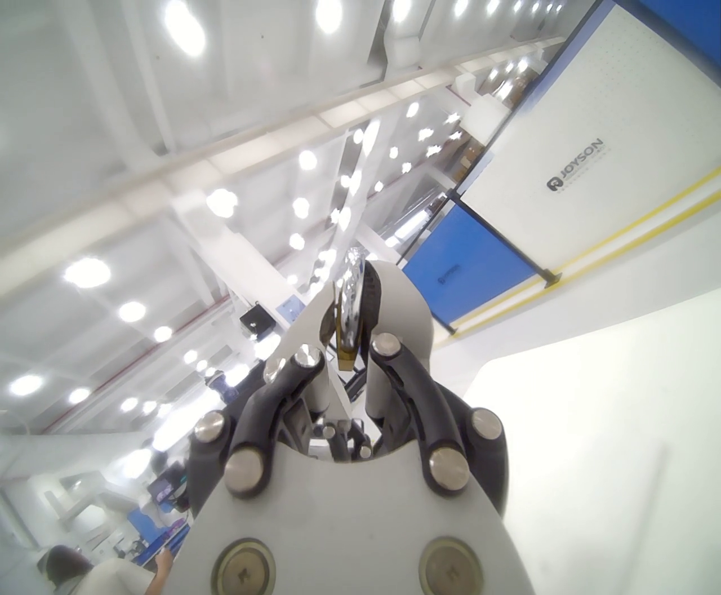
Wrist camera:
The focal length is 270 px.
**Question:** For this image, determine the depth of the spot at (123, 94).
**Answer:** Somewhere near 2.457m.

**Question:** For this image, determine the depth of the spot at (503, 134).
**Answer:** Somewhere near 1.838m.

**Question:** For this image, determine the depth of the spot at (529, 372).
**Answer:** Somewhere near 0.524m.

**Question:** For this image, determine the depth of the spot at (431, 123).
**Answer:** Somewhere near 6.099m.

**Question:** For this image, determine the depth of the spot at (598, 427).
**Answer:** Somewhere near 0.323m.

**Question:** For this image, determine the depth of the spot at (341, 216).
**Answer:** Somewhere near 5.901m.

